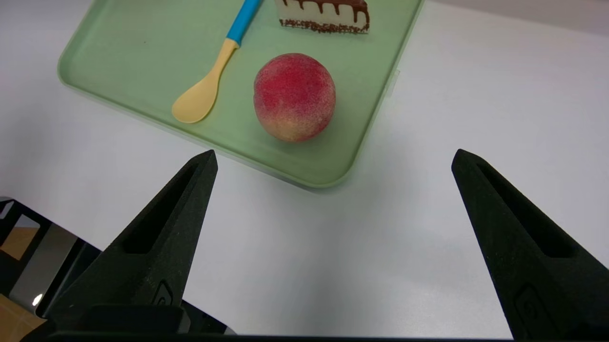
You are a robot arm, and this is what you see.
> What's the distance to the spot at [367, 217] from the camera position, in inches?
10.8 inches
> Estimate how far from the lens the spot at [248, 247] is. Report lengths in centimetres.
28.8 centimetres
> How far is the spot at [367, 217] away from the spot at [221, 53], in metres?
0.230 metres
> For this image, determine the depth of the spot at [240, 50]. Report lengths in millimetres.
338 millimetres
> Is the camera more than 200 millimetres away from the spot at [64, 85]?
yes
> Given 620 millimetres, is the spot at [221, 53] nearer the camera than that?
yes
